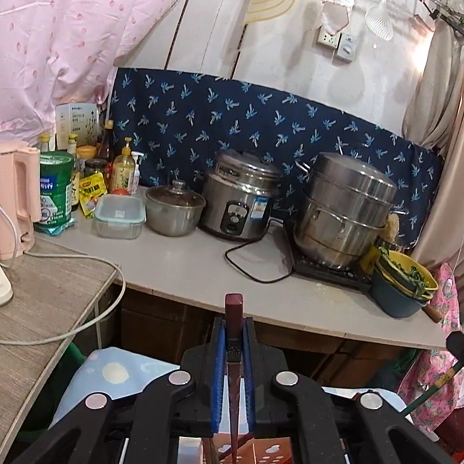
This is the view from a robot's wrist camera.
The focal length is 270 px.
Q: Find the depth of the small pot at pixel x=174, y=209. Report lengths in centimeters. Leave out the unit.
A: 75.4
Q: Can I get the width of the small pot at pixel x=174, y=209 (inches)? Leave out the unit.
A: 6.8
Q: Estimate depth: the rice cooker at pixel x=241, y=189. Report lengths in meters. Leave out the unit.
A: 0.797
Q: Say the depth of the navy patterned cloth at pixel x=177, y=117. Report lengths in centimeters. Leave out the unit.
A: 96.4
